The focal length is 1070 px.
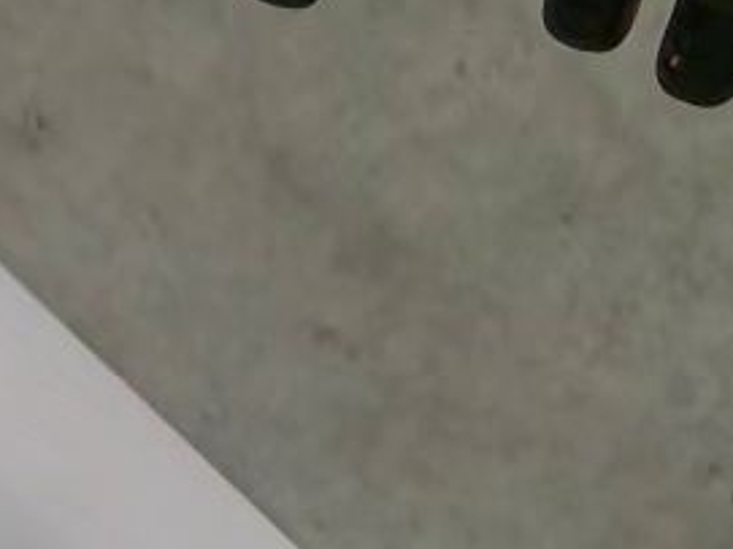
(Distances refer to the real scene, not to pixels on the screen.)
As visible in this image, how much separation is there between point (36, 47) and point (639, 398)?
39.1 cm

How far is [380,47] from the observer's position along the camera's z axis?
578 millimetres

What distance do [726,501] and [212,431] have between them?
30.1 cm

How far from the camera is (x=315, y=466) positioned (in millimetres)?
635

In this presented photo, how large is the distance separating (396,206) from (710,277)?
0.174 m

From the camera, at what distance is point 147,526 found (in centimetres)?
52.8

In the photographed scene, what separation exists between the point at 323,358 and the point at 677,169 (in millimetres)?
219

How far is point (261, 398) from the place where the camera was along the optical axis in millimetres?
626

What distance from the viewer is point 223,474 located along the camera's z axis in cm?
63.7

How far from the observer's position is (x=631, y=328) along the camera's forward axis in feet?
1.988

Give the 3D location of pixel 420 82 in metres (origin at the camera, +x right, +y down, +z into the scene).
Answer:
(0.028, -0.102, 0.581)

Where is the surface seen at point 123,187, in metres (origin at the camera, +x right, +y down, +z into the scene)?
(-0.139, -0.049, 0.602)

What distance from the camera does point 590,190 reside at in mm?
589

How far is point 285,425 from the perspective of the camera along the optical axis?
2.066 feet

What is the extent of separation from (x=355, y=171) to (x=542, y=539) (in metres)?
0.245

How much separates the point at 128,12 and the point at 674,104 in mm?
295

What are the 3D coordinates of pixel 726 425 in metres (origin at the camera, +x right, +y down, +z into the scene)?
(0.201, 0.086, 0.616)

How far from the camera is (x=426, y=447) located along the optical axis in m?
0.628
